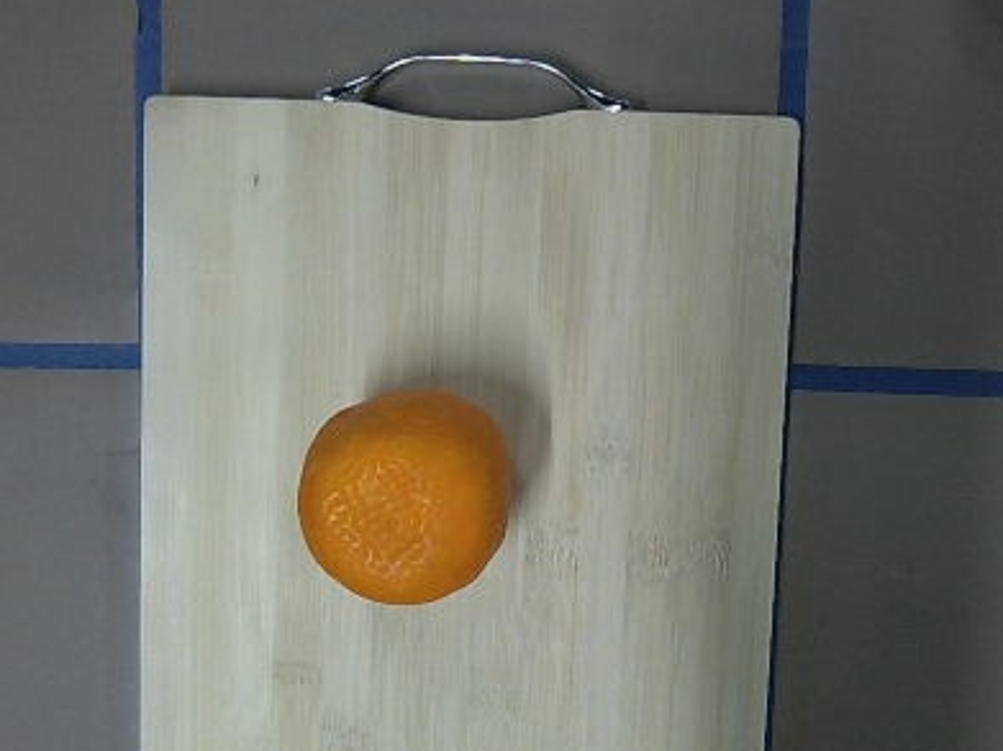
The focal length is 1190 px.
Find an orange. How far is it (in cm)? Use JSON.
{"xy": [406, 498], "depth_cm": 38.0}
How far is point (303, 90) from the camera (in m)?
0.447
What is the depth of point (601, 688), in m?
0.451
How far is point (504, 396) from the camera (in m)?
0.442
